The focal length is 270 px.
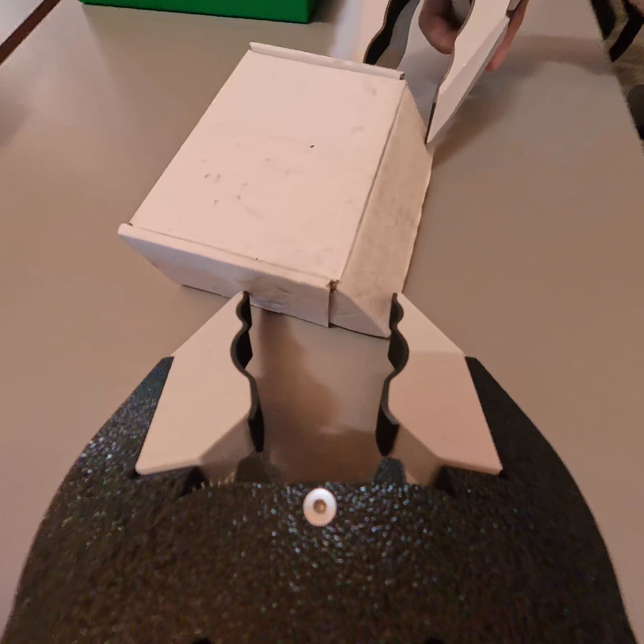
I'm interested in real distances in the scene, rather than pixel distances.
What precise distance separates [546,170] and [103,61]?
415 mm

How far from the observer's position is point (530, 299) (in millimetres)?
169

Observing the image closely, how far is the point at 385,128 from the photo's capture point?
150mm

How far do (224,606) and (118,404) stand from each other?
0.150 metres

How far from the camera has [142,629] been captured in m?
0.037

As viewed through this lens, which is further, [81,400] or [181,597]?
[81,400]

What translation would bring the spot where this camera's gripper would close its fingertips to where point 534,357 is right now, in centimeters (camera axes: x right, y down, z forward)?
(12.3, 3.5, 0.3)

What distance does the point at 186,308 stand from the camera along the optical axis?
17.2cm

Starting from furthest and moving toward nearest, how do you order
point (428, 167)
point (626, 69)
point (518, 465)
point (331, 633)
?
point (626, 69) → point (428, 167) → point (518, 465) → point (331, 633)

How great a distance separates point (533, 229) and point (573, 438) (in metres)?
0.134

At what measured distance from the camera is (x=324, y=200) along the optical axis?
0.134 metres

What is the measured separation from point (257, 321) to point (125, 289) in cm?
9.1

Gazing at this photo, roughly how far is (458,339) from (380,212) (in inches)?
3.42

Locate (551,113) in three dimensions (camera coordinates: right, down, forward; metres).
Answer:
(0.194, -0.177, 0.228)

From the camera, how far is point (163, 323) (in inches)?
6.63

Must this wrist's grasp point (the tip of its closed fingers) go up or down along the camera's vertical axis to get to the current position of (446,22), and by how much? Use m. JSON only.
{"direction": "up", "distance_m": 0.208}

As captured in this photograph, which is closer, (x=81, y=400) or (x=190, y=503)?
(x=190, y=503)

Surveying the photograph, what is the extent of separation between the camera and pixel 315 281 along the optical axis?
119 millimetres

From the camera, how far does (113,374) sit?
0.158 meters

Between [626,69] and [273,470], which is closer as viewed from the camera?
[273,470]

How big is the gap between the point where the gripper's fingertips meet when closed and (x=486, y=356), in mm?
102

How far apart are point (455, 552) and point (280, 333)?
13.3cm

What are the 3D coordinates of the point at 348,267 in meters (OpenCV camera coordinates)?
(0.012, -0.025, 0.122)

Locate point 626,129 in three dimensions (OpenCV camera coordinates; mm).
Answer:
(248, -157, 220)

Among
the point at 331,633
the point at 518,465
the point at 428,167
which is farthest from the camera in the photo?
the point at 428,167

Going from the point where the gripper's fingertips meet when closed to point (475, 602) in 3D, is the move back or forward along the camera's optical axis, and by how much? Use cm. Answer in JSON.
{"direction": "back", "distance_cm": 11.3}

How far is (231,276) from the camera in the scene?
0.137m
